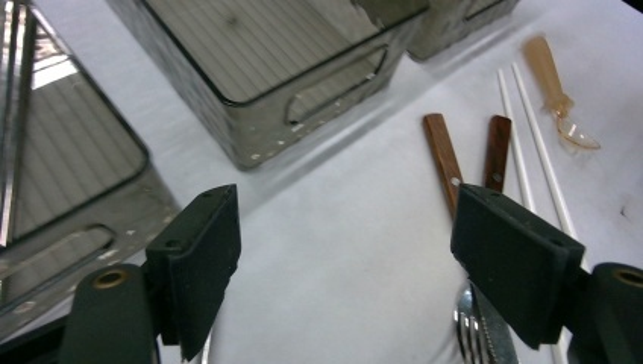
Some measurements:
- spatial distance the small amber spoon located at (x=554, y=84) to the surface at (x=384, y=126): 17.3 centimeters
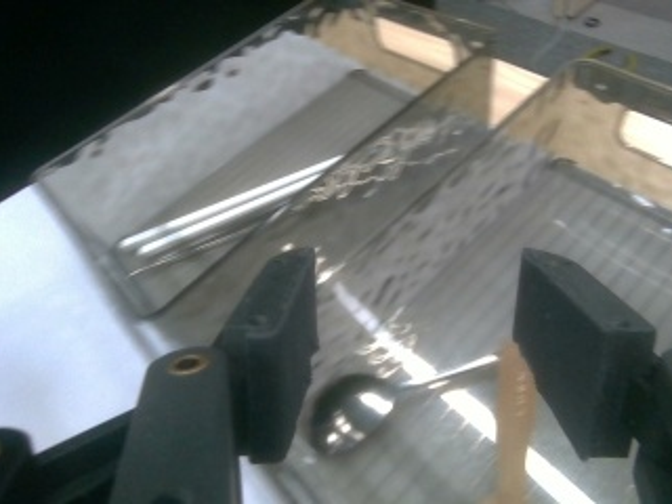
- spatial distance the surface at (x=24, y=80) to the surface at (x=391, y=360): 42.8 centimeters
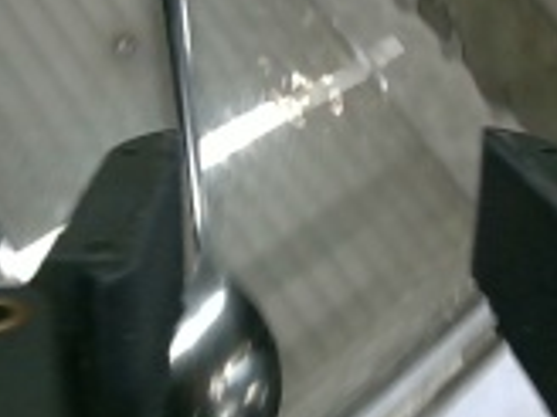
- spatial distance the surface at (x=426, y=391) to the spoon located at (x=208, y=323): 7.2 centimeters
